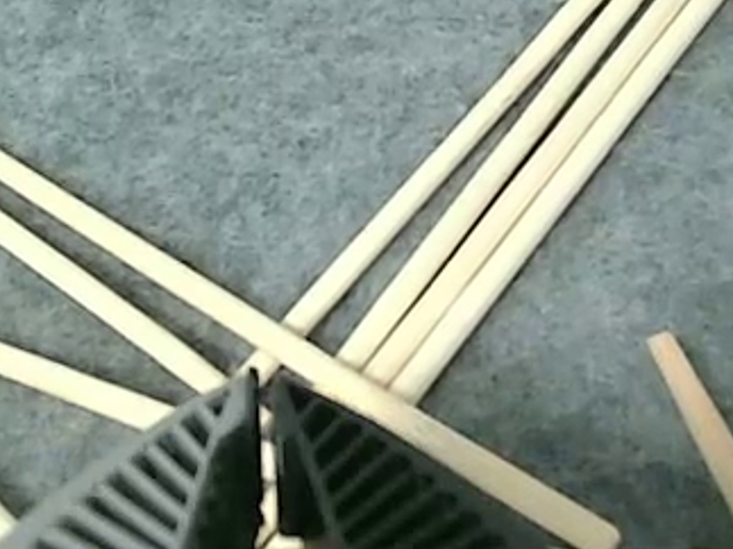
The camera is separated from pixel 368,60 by 0.197 m.
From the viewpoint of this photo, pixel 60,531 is 0.098 m away.
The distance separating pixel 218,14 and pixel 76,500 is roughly 0.126 m.
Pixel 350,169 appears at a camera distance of 0.187 m.
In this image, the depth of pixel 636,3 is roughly 0.193 m.
